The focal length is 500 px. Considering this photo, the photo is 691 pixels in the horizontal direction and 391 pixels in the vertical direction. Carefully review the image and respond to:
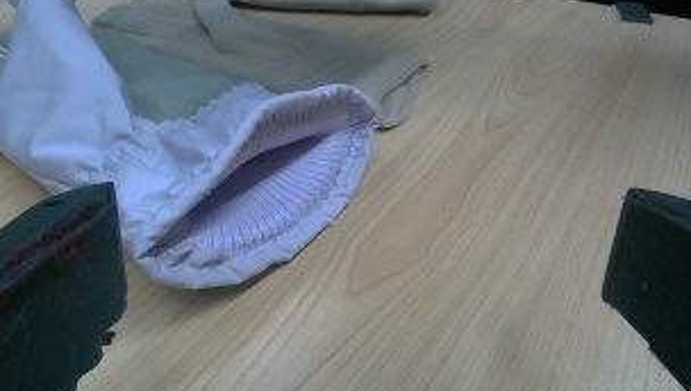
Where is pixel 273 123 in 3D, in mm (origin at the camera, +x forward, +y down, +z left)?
(165, -24, 24)

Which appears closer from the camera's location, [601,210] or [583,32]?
[601,210]

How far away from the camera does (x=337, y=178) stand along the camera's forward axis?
196 millimetres

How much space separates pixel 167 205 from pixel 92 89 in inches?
3.19

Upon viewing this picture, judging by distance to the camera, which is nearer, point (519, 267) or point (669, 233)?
point (669, 233)

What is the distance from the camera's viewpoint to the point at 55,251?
6.2 centimetres

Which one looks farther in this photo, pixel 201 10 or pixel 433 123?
pixel 201 10

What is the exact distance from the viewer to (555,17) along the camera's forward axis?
0.382 m

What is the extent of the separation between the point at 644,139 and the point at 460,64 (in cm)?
11.2

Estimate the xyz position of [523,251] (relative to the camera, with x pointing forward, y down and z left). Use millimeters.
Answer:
(184, 20, -65)

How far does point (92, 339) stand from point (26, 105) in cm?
15.6

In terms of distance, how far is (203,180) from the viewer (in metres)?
0.137

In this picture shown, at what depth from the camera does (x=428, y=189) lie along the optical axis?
8.35 inches

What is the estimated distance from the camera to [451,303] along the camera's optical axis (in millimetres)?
165

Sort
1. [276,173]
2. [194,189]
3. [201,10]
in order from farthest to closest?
[201,10], [276,173], [194,189]

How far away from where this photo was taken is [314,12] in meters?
0.384

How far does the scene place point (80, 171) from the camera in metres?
0.168

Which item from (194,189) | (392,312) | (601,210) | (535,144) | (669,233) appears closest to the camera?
(669,233)

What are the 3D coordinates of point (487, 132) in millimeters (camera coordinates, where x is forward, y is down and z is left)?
(249, -31, -70)

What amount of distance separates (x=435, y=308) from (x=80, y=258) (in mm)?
119

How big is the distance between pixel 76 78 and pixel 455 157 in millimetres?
164

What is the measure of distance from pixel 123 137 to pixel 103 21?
210 millimetres

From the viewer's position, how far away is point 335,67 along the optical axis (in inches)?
11.68
